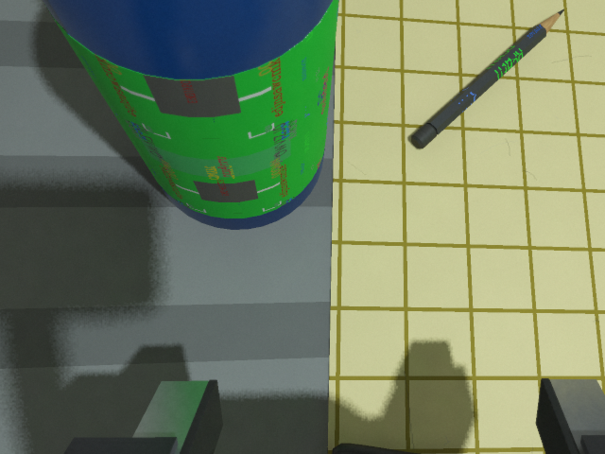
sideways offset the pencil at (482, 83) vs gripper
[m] right by 0.04 m
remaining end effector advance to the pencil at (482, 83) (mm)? about 140 mm
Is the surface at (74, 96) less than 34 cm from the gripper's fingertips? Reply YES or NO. YES
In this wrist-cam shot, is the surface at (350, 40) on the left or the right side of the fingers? left
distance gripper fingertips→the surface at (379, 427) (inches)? about 3 in
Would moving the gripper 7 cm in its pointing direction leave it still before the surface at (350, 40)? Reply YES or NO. YES
